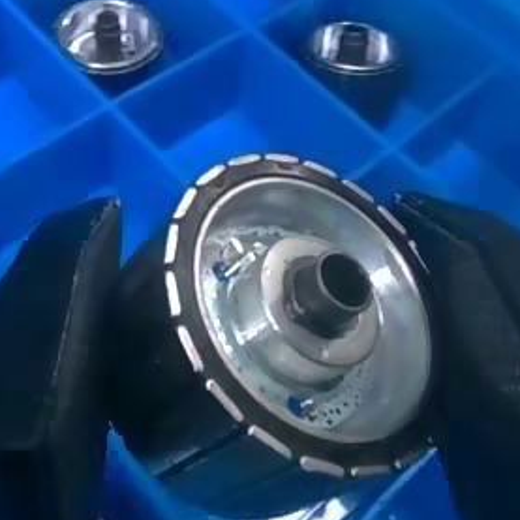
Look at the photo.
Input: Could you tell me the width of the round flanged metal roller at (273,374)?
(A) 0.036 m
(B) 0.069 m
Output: A
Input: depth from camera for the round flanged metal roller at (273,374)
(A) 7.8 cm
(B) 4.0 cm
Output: A
